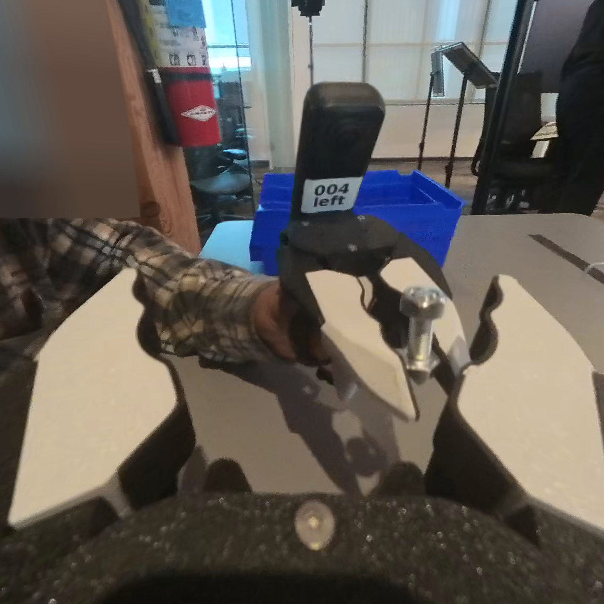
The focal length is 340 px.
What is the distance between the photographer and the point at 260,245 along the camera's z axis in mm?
467

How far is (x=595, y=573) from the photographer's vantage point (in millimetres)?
48

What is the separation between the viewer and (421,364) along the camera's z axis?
147 millimetres

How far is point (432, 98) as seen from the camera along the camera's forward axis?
4554 millimetres

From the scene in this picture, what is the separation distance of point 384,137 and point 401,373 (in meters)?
5.256

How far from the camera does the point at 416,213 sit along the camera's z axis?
0.448m

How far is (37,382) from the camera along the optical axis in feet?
0.255

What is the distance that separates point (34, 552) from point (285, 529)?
0.036 meters

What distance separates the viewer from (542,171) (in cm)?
205.4

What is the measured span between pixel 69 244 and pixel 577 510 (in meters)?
0.410

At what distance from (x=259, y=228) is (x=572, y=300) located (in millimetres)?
413

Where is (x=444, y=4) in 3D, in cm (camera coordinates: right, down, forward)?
(182.0, -378.5, 408.6)

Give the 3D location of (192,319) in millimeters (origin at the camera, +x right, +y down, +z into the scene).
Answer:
(-105, 16, 342)

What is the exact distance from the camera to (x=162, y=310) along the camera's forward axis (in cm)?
35.7

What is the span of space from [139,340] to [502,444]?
83 mm

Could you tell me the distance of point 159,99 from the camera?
622 mm

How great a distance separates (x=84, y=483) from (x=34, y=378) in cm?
3.2

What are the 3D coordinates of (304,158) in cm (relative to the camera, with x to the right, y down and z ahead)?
(0.2, -8.7, 20.2)
